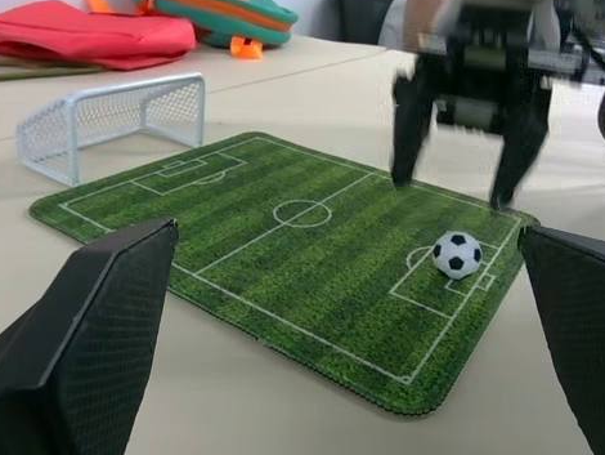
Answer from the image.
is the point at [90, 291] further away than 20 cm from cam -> Nope
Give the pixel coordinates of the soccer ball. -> [458, 254]
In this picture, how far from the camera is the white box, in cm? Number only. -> Not in frame
